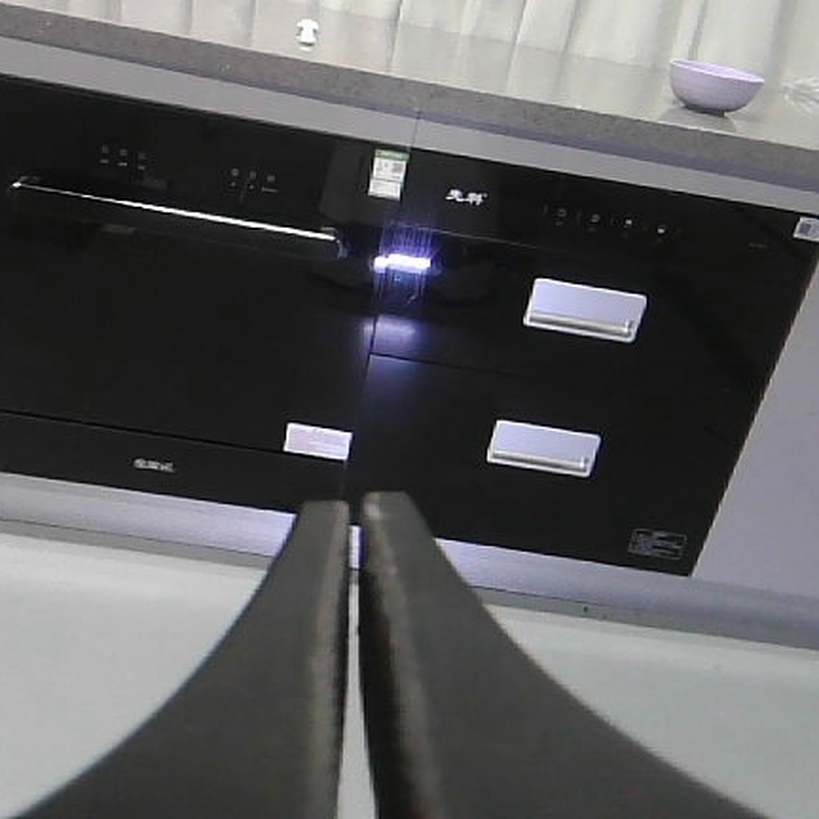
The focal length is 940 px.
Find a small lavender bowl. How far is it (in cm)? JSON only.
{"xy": [715, 84], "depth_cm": 130.4}
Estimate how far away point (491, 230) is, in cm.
129.2
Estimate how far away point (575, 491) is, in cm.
147.1
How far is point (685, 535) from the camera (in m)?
1.502
